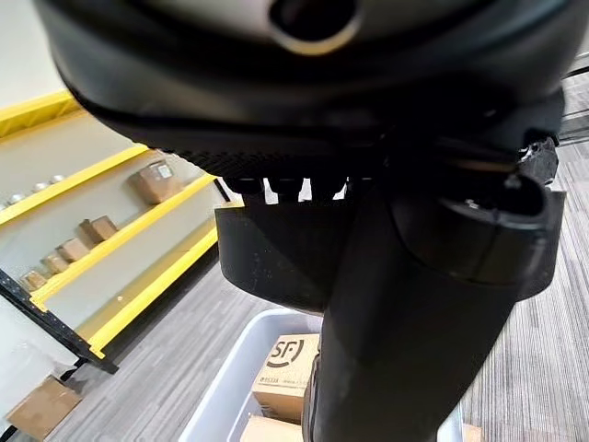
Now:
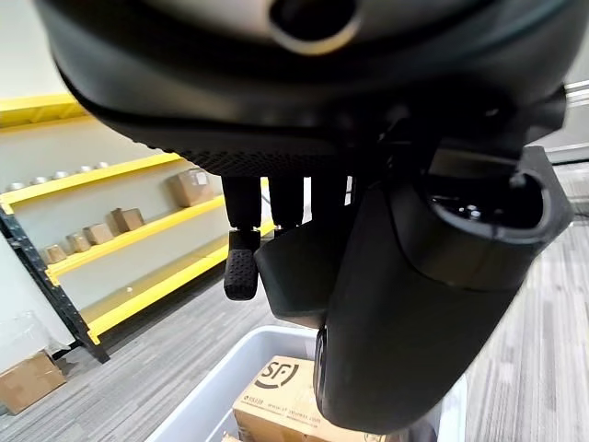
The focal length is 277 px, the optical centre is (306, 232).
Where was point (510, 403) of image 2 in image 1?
hidden
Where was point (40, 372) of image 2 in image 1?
[53, 396]
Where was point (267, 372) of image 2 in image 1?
[276, 352]
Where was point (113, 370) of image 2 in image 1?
[125, 378]
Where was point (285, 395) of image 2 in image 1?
[297, 369]
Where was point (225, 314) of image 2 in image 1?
[222, 302]
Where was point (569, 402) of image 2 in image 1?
[545, 319]
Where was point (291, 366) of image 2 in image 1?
[297, 343]
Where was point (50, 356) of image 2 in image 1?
[58, 379]
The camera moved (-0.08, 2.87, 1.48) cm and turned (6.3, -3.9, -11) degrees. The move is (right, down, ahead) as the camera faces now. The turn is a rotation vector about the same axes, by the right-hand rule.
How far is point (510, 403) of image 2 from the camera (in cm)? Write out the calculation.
Same point in image 1: hidden, so can't triangulate
Depth ≈ 71.7 cm
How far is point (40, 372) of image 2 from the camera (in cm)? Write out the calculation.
Same point in image 1: (53, 396)
Lens distortion: small
Without the rotation = (53, 396) rotated by (-6.3, 3.9, 11) degrees = (43, 376)
Disparity in y = 376 − 372 = 4 px, too small to triangulate
Depth ≈ 128.8 cm
